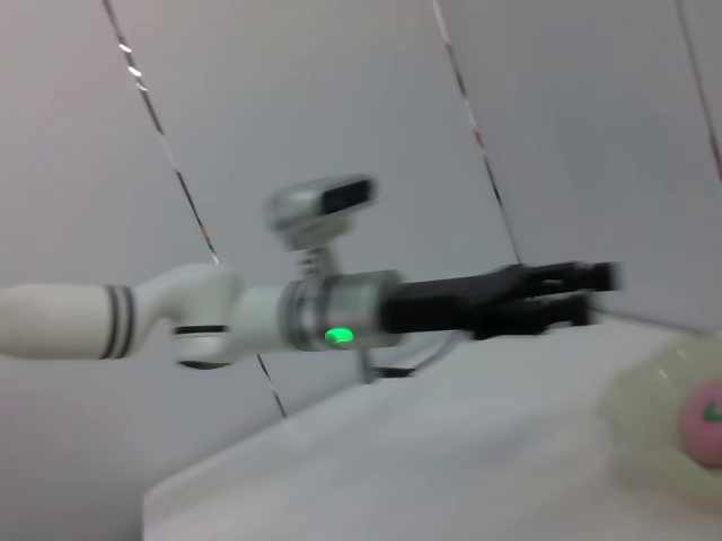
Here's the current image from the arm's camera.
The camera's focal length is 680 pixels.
- What's the range from the camera to the spot at (580, 356), in centimetres? Format: JSON
- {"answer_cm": 77.3}
- What's the range from the camera to the spot at (456, 312), in centimetres? Format: JSON
- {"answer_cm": 49.7}
- What's the range from the camera to the spot at (230, 80), in centimetres? Format: JSON
- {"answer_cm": 85.9}
- What's the range from the camera to the spot at (124, 73), in centimetres? Format: JSON
- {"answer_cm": 82.3}
- What's the range from the camera to the spot at (650, 145), in centimetres? Format: JSON
- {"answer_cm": 67.3}
- What's the range from the camera to the spot at (256, 68), in centimetres? Format: JSON
- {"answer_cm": 86.7}
